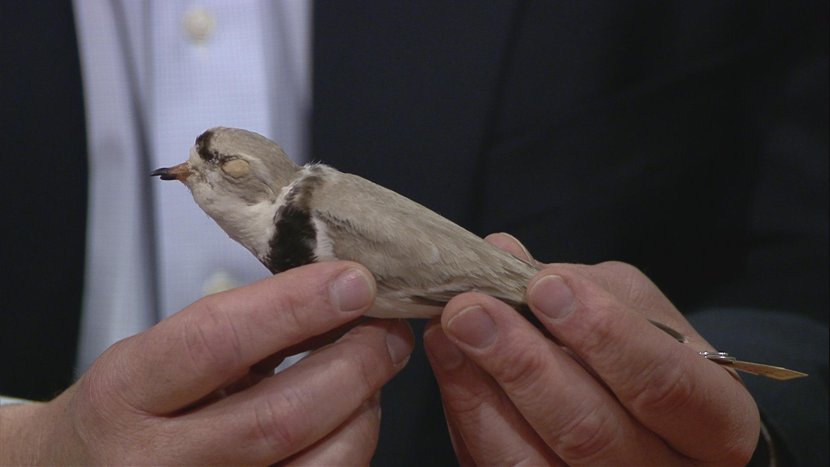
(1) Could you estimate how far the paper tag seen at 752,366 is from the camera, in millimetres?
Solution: 201
